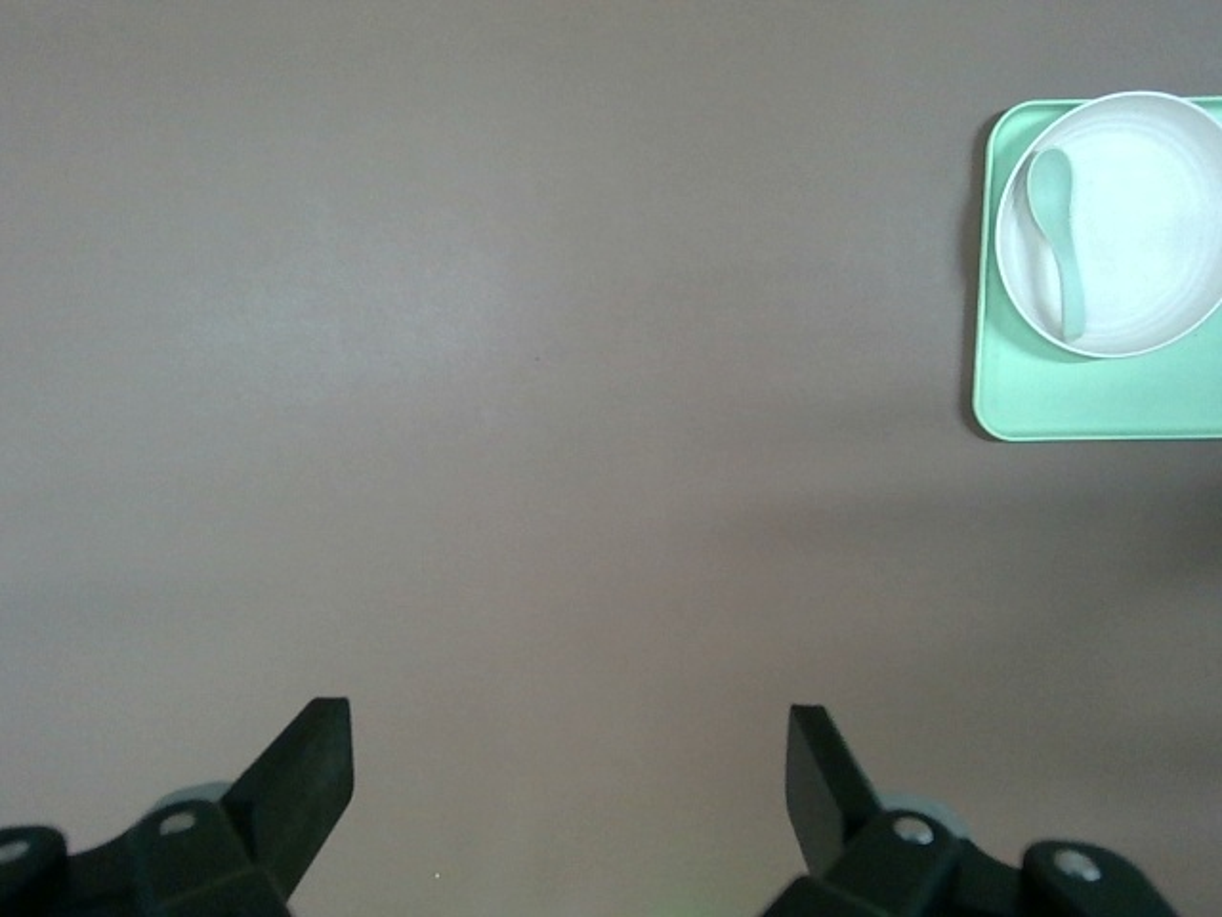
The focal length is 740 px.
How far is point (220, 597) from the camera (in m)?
0.639
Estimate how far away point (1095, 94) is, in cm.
57.8
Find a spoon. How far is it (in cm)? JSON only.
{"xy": [1051, 176], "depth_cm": 58.3}
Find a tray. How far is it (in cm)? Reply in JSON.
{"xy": [1033, 390], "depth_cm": 60.8}
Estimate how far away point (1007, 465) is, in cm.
62.0
